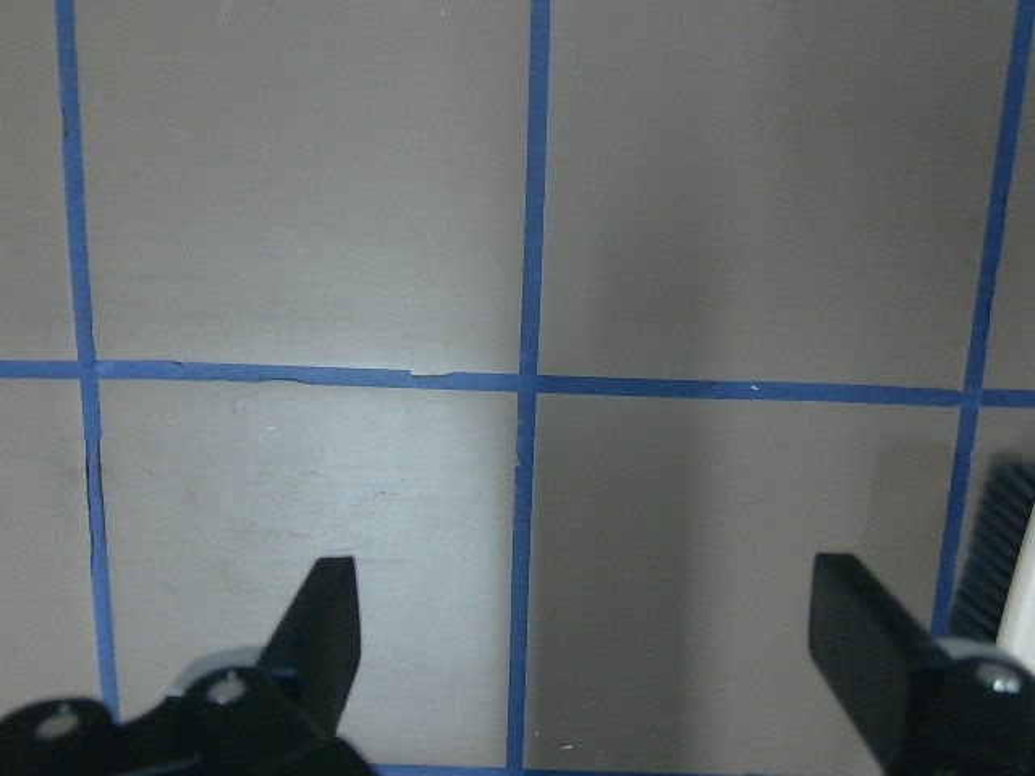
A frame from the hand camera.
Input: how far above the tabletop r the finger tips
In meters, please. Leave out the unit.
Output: 0.250
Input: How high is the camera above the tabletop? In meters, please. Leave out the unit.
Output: 0.400
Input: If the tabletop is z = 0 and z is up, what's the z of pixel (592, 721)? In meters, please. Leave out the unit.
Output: 0.000
